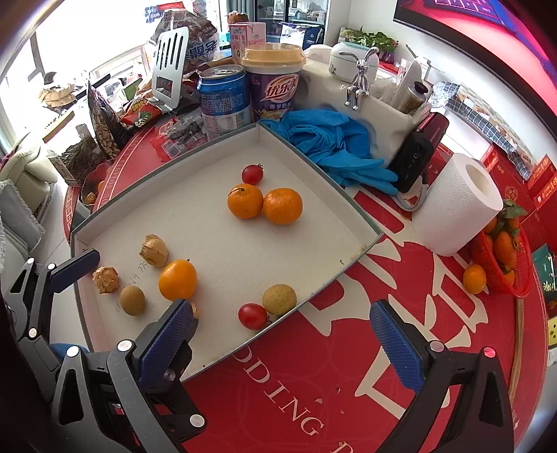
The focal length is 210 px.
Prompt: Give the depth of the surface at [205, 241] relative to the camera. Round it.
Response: about 0.21 m

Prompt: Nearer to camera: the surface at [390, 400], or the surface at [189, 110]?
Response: the surface at [390, 400]

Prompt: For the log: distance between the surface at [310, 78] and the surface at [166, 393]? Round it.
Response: about 0.34 m

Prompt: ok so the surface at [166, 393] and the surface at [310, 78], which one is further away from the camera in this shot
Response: the surface at [310, 78]

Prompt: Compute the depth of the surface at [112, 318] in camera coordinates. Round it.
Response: about 0.16 m

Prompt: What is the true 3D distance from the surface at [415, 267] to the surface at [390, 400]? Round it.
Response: about 0.14 m

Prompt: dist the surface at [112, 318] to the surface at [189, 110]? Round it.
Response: about 0.32 m

